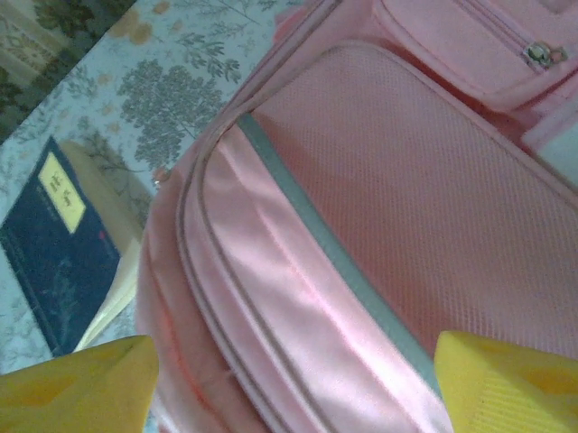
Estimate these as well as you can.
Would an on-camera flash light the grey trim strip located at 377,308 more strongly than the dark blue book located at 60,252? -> yes
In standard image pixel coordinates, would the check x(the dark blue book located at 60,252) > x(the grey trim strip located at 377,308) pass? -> no
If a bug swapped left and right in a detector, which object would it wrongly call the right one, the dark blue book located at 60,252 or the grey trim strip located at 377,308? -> the dark blue book
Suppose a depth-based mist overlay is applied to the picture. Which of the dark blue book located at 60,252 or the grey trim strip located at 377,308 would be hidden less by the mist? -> the grey trim strip
